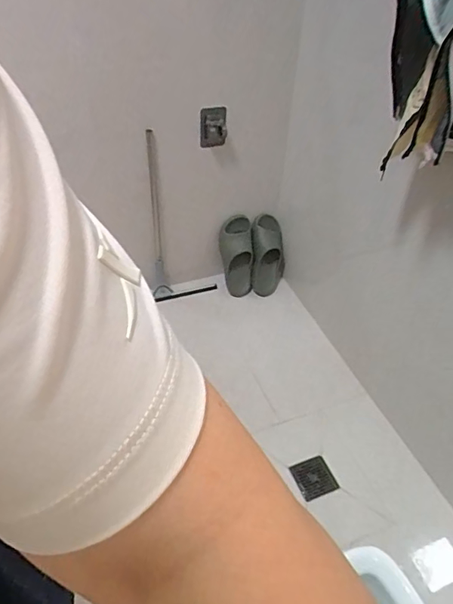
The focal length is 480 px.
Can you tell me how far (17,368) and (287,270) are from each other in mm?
1464

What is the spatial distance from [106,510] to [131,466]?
13 millimetres

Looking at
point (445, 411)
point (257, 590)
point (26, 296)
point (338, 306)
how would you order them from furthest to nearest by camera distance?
point (338, 306) > point (445, 411) > point (257, 590) > point (26, 296)

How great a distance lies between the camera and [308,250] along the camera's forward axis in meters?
1.494

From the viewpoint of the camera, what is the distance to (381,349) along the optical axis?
1.360 m

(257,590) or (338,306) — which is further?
(338,306)

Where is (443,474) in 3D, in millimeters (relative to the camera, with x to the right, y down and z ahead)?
(546, 434, 1199)

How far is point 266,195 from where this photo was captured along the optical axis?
57.62 inches

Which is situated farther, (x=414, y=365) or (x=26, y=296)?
(x=414, y=365)

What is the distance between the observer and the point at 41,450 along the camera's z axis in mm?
114

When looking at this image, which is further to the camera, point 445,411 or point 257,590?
point 445,411

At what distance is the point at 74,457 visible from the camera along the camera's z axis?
0.117 m

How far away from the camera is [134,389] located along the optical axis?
0.415 ft

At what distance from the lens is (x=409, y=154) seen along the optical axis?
2.622 feet

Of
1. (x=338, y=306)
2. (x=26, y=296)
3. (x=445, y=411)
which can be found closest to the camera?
(x=26, y=296)

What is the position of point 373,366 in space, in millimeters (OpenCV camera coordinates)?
(423, 186, 1371)

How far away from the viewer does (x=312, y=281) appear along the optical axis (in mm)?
1504

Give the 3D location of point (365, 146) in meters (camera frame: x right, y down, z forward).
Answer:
(0.343, -0.384, 1.175)

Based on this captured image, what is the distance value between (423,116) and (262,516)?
0.717 m

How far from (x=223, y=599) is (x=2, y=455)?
2.90 inches

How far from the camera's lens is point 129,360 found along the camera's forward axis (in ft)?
0.418

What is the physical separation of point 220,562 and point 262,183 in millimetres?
1355

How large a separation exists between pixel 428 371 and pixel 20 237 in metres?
1.304
